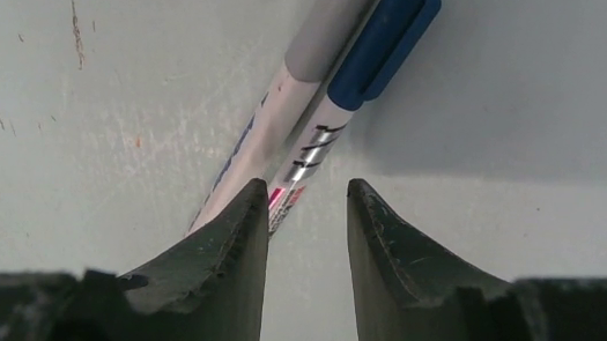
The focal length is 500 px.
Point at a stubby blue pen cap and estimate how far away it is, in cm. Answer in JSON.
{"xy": [407, 7], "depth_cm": 12.1}
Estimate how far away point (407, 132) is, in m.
0.147
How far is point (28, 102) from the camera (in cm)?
18.0
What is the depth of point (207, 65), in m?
0.154
